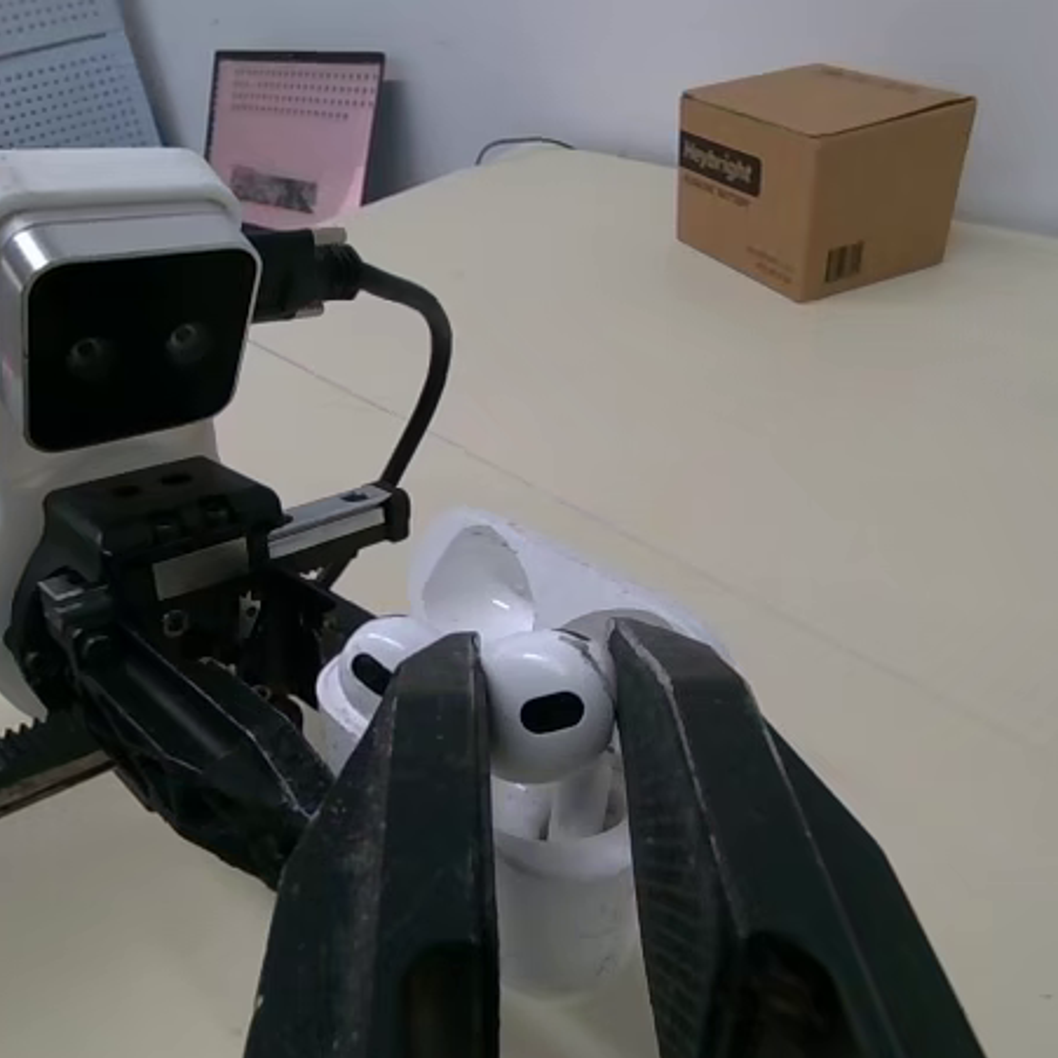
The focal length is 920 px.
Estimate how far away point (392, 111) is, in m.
1.069
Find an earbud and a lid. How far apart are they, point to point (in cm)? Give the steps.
Earbud: at (547, 674), depth ~ 9.3 cm
Lid: at (838, 104), depth ~ 54.4 cm
Difference across the image ~ 35.8 cm
Depth difference = 54.4 - 9.3 = 45.1 cm
Straight-line distance = sqrt(difference across the image**2 + depth difference**2) = sqrt(35.8**2 + 45.1**2) = 57.6 cm
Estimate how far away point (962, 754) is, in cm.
30.3
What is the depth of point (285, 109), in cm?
108.4
